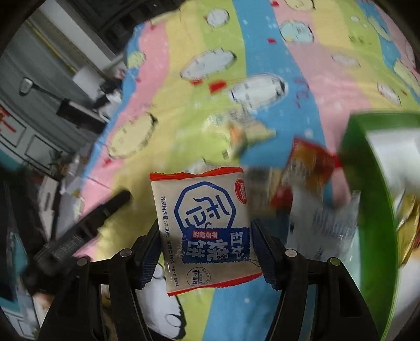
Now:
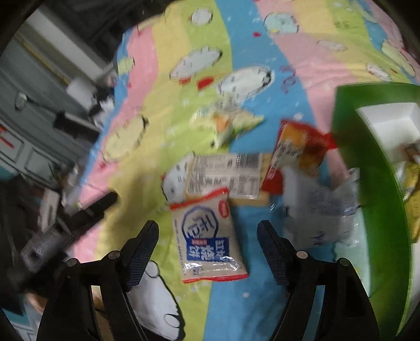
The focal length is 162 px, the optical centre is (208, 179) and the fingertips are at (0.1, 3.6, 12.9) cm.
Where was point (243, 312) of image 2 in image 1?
[244, 315]
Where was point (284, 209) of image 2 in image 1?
[290, 227]
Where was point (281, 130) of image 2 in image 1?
[293, 149]
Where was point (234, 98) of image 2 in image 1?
[247, 107]
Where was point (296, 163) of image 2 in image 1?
[304, 182]
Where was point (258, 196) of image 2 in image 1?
[266, 211]
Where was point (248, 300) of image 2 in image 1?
[249, 305]
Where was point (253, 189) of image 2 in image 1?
[261, 204]
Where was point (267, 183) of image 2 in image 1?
[277, 201]
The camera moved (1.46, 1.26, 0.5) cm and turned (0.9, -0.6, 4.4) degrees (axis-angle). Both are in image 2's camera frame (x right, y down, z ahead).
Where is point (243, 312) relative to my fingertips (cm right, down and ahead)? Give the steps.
Match in image 1: (244, 315)
Lens distortion: too large to triangulate
Depth by eye ≈ 11.2 cm
Right of the camera ≈ 3.3 cm
Down from the camera ≈ 12.6 cm
Offset = (right, down, depth) - fingertips = (3.3, 12.6, 11.2) - (0.1, 3.6, 12.9) = (3.2, 9.0, -1.7) cm
Between the fingers? no
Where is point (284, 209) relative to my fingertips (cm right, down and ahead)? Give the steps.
Match in image 1: (290, 227)
Lens distortion: too large to triangulate
Depth by eye ≈ 12.3 cm
Right of the camera ≈ 6.4 cm
Down from the camera ≈ 2.6 cm
Offset = (right, down, depth) - fingertips = (6.4, 2.6, 12.3) - (0.1, 3.6, 12.9) = (6.3, -1.0, -0.6) cm
Between the fingers? no
